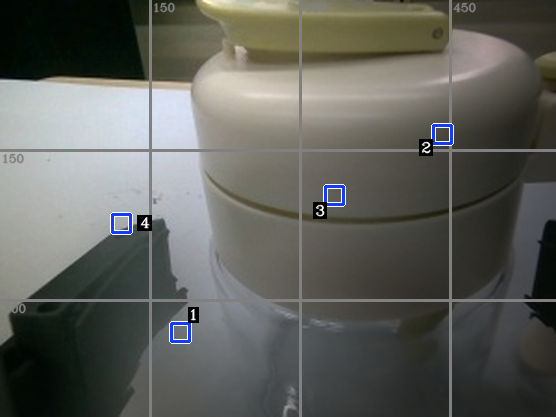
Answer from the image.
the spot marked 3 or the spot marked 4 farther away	the spot marked 4
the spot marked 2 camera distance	67 millimeters
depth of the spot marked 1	176 millimeters
